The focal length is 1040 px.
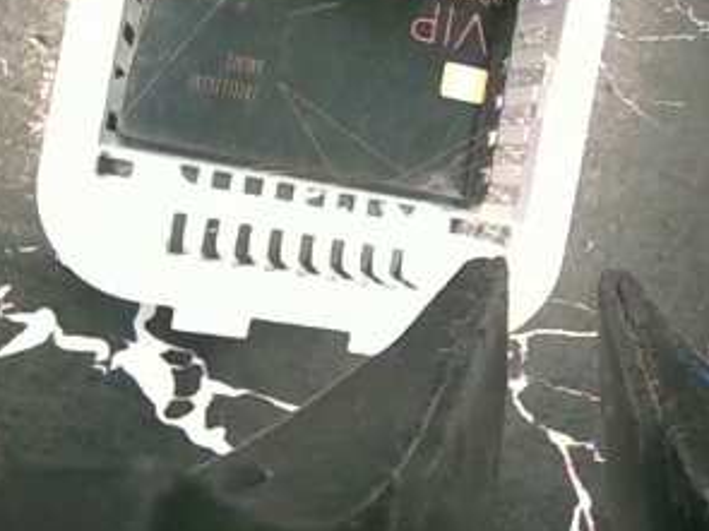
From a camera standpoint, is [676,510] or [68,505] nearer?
[68,505]

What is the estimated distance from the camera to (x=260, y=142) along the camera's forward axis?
247 mm

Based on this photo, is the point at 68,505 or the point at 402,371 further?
the point at 402,371

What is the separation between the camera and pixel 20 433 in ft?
0.823

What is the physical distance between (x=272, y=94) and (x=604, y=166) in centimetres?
9.0

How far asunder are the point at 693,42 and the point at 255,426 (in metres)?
0.152

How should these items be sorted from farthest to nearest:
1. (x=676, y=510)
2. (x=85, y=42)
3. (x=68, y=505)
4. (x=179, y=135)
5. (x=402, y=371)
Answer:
(x=179, y=135), (x=85, y=42), (x=402, y=371), (x=676, y=510), (x=68, y=505)

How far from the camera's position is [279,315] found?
218mm

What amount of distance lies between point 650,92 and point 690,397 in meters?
0.196

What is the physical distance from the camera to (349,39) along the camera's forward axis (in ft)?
0.814

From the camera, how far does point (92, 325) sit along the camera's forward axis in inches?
9.91

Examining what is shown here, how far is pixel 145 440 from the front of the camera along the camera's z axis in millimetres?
256

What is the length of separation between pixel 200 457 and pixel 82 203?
7.7 cm

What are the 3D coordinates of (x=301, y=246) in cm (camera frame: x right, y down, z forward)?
(-1.1, -0.5, 24.7)

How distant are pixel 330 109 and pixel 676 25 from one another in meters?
0.100

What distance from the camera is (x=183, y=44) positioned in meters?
0.243

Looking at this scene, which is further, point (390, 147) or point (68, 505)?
point (390, 147)

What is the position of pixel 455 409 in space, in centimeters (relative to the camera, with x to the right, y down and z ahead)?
(0.9, 1.3, 9.6)

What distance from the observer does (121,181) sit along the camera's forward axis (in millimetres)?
240

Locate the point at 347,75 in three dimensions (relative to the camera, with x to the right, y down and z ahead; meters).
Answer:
(-0.001, -0.045, 0.249)

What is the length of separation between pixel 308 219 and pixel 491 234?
4.3cm

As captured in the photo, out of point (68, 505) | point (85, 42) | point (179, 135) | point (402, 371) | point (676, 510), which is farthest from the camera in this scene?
point (179, 135)

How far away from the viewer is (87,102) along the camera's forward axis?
20.7cm
